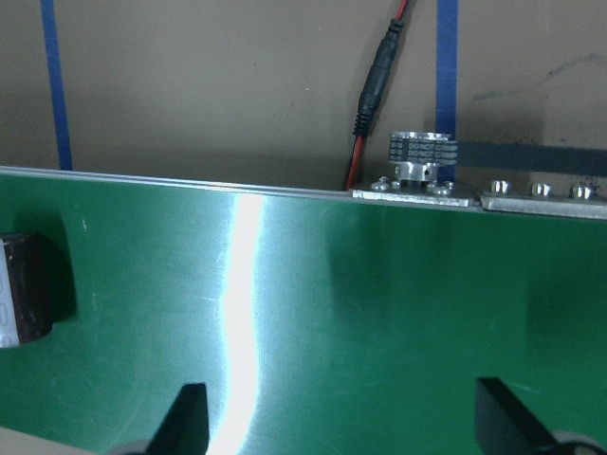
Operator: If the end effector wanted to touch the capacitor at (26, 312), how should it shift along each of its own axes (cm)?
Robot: 15.0 centimeters to the left, 1.2 centimeters up, 5.7 centimeters forward
